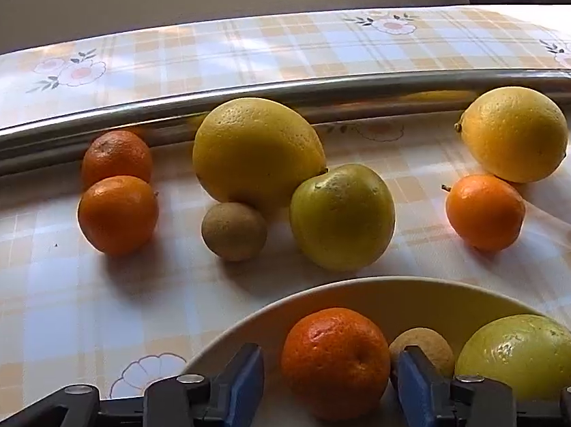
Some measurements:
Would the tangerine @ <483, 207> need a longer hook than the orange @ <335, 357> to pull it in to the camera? yes
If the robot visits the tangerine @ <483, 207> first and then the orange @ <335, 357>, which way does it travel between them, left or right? left
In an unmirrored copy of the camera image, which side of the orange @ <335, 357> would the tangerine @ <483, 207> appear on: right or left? right
